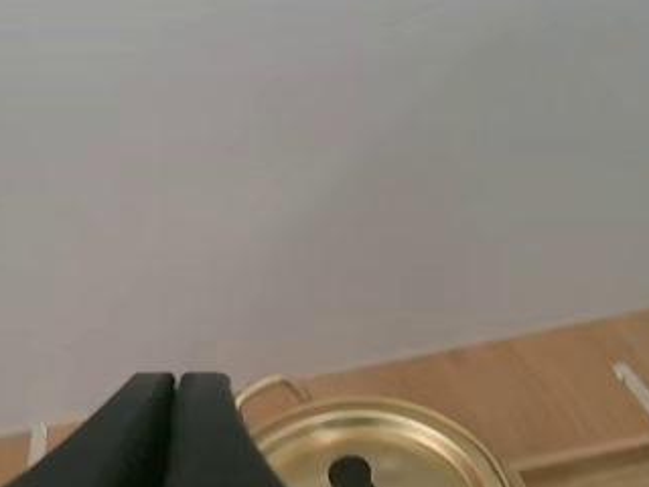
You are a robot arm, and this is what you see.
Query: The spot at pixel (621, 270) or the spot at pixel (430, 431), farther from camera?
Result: spot at pixel (621, 270)
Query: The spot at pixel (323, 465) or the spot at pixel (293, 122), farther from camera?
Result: spot at pixel (293, 122)
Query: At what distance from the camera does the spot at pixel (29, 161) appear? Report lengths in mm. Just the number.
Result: 505
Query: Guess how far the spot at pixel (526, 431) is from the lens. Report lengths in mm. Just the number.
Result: 539
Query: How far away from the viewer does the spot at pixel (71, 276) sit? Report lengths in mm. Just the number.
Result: 560
